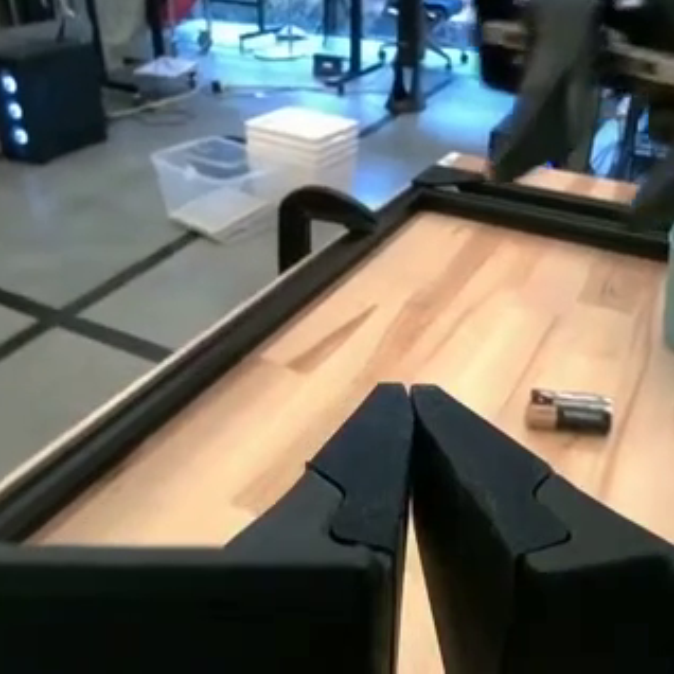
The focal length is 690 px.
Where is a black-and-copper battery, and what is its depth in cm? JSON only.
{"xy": [562, 410], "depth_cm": 41.0}
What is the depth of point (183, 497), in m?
0.364
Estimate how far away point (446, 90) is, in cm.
449.1
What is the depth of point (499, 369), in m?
0.467
